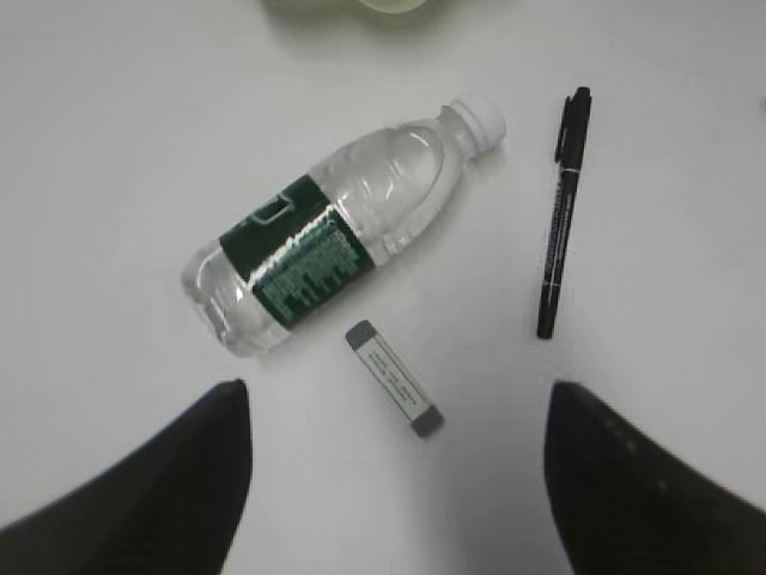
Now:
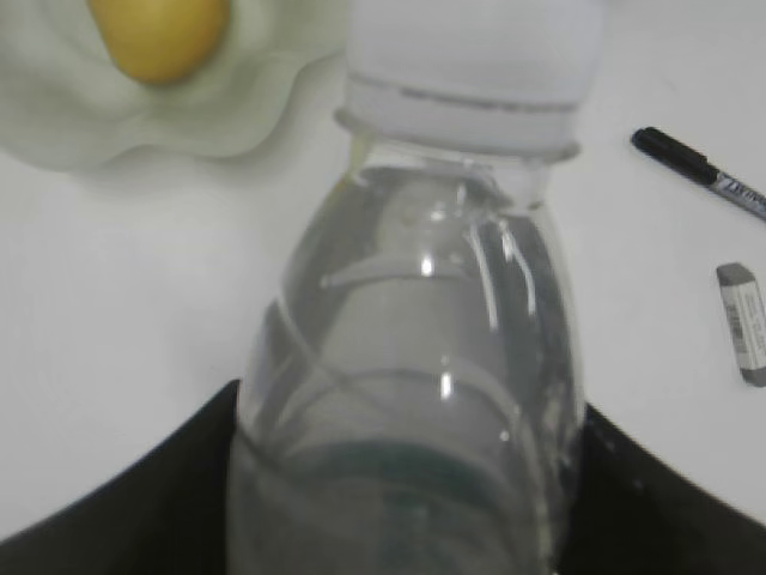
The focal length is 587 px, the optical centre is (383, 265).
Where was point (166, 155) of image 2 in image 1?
[343, 24]
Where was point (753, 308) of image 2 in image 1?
out of view
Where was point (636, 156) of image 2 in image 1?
out of view
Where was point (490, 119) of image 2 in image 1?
[626, 52]
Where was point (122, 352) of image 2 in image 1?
[266, 160]
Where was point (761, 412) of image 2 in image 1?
out of view
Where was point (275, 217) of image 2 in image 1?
[412, 88]
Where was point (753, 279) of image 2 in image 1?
out of view
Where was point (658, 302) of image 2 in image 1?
[762, 251]
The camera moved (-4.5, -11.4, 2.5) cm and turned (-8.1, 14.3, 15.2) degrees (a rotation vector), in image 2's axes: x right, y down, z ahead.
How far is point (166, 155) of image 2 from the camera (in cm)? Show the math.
Same point in image 1: (343, 24)
Lens distortion: small
With the camera's turn undone = (343, 24) rotated by (8.1, -14.3, -15.2) degrees = (98, -56)
Parallax in y = -56 − 155 = -211 px
Pixels from centre = -56 − 265 = -321 px
Depth = (focal length × move down − pixels from centre × move ahead) / parallax = (587 × (-11.4) − (-321) × 2.5) / (-211) = (-6691.8 − (-802.5)) / (-211) = -5889.3 / (-211) = 27.9 cm
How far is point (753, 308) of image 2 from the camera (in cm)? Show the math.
Same point in image 1: out of view, so can't triangulate
Depth by eye ≈ 31.5 cm
